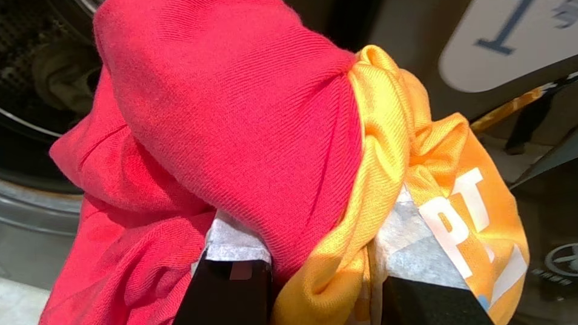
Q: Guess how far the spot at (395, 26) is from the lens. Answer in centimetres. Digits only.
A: 24.4
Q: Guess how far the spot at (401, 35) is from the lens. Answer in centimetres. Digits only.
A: 24.5
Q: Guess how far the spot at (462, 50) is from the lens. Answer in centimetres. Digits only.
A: 23.4
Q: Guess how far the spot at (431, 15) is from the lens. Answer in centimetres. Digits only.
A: 22.8
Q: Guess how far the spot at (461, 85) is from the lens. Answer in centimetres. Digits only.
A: 24.9
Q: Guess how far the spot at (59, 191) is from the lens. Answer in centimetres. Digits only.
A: 56.2
